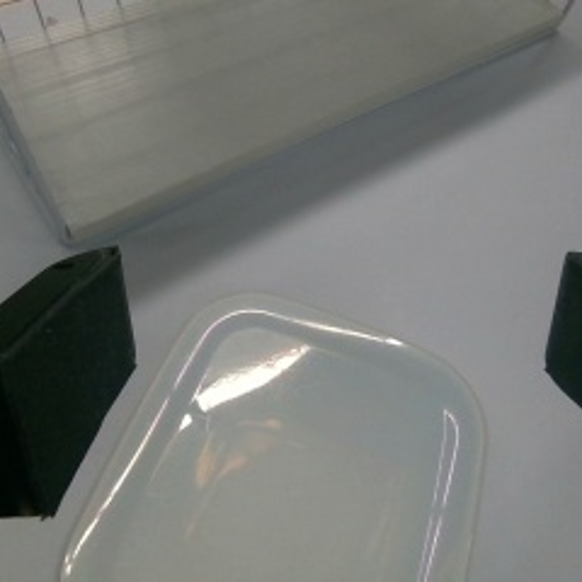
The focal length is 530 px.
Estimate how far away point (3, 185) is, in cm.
28.2
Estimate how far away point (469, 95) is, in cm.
36.3
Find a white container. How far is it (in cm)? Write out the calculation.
Position in the image: (292, 474)
Endpoints: (124, 438), (483, 438)
Size in the image = 483 - 124 = 359 px
Physical size ≈ 16.0 cm
Distance from the camera = focal length · physical size / size in the image = 530 · 16.0 / 359 = 23.6 cm
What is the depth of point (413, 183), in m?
0.317
